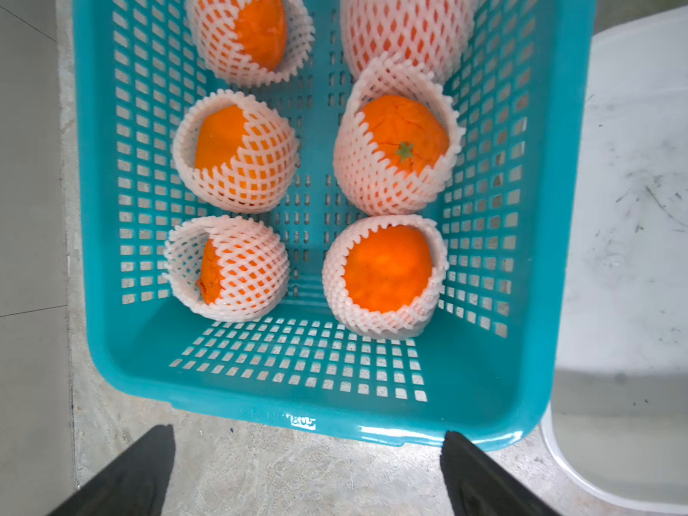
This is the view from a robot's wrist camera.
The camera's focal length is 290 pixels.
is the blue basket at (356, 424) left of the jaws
Nope.

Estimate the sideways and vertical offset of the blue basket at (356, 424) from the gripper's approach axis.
0.9 inches to the right, 1.8 inches down.

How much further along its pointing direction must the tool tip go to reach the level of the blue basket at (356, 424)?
Approximately 1.5 inches.

